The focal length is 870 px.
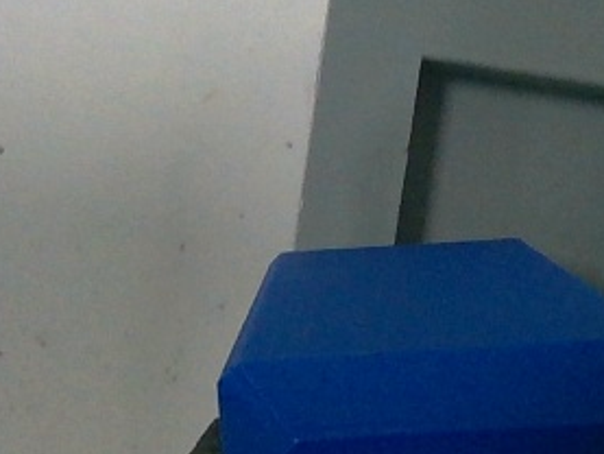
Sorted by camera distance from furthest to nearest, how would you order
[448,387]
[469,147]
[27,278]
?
[27,278] > [469,147] > [448,387]

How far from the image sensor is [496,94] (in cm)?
18.4

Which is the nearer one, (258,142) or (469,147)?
(469,147)

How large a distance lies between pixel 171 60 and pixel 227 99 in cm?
1.9

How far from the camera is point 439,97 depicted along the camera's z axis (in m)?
0.183

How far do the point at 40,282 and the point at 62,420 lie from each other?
0.133 ft

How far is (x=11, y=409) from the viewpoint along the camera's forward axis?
0.252 meters

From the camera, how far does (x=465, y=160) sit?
18.6cm

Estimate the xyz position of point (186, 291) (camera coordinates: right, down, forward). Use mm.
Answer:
(-33, 19, 254)

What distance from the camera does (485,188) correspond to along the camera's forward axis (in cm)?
18.7

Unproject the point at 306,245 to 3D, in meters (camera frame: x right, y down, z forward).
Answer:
(0.001, 0.004, 0.178)

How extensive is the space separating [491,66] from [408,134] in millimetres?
22

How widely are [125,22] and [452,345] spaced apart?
7.55 inches

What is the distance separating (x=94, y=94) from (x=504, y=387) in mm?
194

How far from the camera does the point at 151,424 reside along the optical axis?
0.256m

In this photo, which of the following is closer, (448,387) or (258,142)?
(448,387)

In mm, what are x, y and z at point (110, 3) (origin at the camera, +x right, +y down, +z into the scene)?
(-54, -63, 248)

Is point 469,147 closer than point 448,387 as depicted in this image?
No

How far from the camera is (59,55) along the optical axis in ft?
0.814

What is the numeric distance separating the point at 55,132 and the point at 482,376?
0.640ft

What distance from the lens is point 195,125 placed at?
0.822ft

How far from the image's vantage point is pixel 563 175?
7.34 inches

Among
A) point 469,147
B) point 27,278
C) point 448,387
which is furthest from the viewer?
point 27,278
